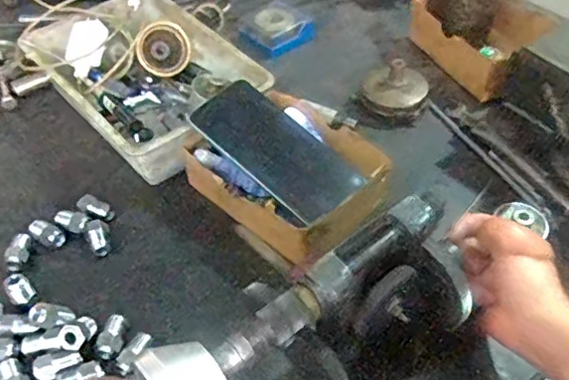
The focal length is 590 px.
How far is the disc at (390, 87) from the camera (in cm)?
65.4
